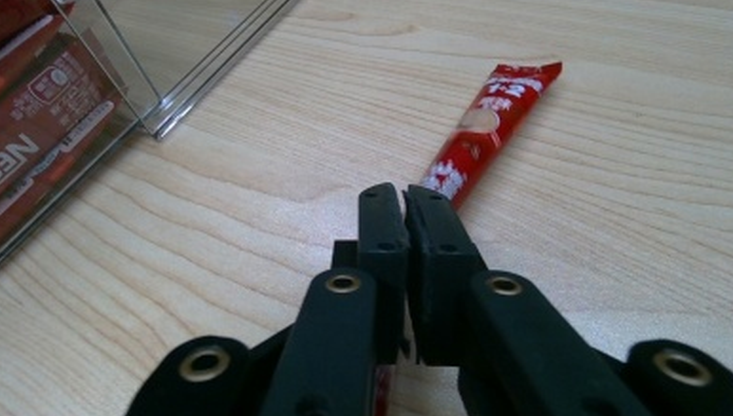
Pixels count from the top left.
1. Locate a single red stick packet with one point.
column 496, row 113
